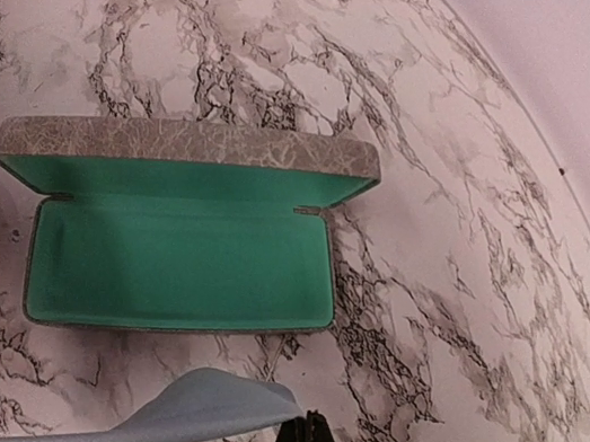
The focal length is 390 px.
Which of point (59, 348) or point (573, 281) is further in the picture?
point (573, 281)

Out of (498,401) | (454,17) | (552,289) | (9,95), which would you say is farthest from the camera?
(454,17)

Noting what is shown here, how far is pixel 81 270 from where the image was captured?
179 millimetres

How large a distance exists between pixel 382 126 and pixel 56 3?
0.29 m

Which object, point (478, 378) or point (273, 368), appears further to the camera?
point (478, 378)

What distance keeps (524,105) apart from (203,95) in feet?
1.14

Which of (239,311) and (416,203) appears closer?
(239,311)

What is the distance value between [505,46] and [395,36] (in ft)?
0.56

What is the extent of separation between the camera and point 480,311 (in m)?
0.25

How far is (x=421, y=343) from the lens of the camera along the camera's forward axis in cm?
22.7

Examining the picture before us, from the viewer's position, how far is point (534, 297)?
27.2 centimetres

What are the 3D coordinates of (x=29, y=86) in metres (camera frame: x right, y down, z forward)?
(-0.181, -0.094, 0.213)

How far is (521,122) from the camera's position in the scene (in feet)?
1.17

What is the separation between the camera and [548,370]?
0.822 feet

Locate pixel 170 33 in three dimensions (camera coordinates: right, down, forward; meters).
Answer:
(-0.094, -0.143, 0.262)

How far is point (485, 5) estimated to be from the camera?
395 millimetres

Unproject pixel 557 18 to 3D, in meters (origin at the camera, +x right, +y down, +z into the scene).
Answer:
(0.289, -0.228, 0.323)

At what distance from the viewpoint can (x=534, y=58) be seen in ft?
1.21

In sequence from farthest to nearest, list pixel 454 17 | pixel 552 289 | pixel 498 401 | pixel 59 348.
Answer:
pixel 454 17
pixel 552 289
pixel 498 401
pixel 59 348

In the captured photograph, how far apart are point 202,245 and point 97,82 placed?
139 mm

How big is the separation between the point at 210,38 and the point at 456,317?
26.9 centimetres

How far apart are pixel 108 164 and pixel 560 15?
1.494ft

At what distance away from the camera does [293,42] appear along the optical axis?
293 millimetres
